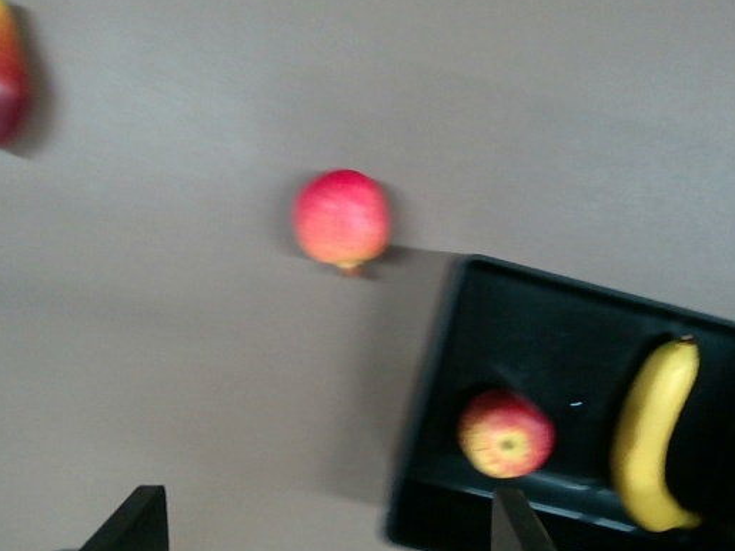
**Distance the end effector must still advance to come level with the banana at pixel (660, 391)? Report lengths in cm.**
Around 30.4 cm forward.

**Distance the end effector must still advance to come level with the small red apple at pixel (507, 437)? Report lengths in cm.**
Around 28.4 cm forward.

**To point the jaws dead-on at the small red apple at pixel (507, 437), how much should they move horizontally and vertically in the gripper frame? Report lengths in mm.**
You'd move 127 mm right and 68 mm down.

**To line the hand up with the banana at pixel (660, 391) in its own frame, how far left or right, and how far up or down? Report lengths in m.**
Move 0.263 m right and 0.036 m down.

